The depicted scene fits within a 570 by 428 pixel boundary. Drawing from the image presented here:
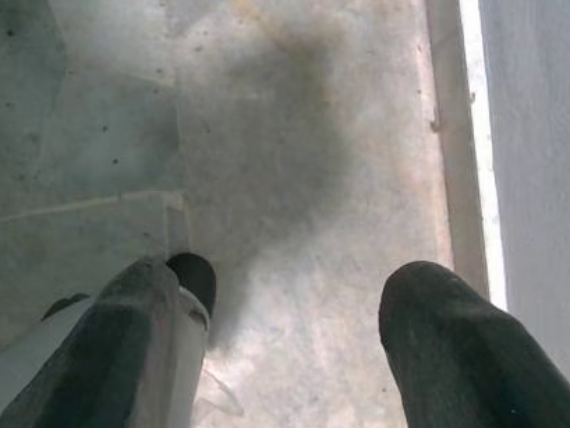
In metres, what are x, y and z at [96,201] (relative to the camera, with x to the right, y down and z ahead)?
(-0.213, -0.014, 0.625)

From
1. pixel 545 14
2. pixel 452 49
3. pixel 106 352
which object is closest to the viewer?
pixel 106 352

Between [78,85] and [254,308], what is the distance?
32.1 cm

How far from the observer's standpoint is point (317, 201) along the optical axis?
2.134 ft

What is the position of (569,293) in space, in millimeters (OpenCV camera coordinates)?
(225, 64, 469)

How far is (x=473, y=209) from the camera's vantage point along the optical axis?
60.5 cm

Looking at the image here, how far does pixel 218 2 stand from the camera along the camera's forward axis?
0.646m

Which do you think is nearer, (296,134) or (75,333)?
(75,333)

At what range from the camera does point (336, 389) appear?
25.53 inches

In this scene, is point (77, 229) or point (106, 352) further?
point (77, 229)

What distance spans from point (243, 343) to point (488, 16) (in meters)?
0.415

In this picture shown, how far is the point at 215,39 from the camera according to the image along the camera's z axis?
645 millimetres

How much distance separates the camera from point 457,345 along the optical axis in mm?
74

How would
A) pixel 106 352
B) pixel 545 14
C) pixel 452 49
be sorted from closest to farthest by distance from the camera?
pixel 106 352 < pixel 545 14 < pixel 452 49

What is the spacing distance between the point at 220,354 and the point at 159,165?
227 millimetres

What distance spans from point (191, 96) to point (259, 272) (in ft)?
0.698

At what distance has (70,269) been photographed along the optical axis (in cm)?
62.1

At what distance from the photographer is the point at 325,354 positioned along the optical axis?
64.8cm

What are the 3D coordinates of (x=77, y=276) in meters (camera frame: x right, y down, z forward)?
(-0.236, 0.071, 0.621)

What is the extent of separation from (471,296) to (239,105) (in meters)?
0.580

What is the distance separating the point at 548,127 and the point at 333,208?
24.2 centimetres

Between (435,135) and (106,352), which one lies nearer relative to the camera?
(106,352)

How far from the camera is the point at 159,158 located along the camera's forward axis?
0.634 m
